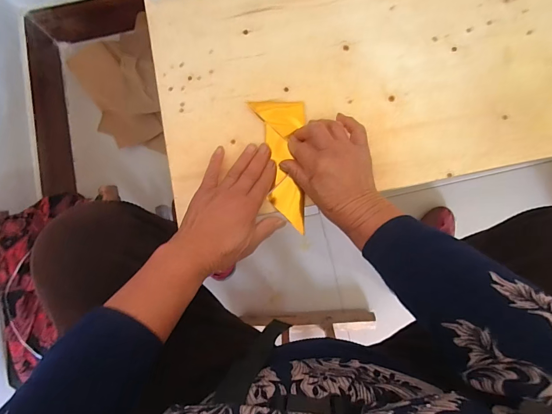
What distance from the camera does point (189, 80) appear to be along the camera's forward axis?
452mm

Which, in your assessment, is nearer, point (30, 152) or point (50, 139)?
point (30, 152)

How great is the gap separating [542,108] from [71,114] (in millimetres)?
1017

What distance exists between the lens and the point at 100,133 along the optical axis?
34.40 inches

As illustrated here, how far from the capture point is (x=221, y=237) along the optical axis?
0.354 meters

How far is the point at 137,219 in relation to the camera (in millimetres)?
405

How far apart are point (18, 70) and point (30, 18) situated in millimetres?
157

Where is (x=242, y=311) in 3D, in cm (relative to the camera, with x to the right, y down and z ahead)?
(-8.0, 25.1, 79.7)

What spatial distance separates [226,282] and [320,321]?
0.791 ft

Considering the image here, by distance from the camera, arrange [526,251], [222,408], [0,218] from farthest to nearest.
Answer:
[0,218] → [526,251] → [222,408]

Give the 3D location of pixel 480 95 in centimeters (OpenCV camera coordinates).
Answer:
(26.4, -14.4, 42.9)

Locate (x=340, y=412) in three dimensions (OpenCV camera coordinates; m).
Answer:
(0.049, 0.155, 0.252)

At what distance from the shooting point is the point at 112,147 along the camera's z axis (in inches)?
33.84

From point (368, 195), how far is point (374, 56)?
20.5 centimetres

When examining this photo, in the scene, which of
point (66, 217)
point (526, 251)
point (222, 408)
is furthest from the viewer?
point (526, 251)

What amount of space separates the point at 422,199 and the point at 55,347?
2.507ft

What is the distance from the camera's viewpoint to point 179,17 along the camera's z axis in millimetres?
469

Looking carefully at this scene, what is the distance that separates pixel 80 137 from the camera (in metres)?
0.881

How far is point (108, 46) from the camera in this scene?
34.43 inches

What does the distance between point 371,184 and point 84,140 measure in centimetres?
80.5

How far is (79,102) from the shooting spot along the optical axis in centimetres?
88.3

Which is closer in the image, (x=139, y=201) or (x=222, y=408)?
(x=222, y=408)

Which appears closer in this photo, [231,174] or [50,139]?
[231,174]
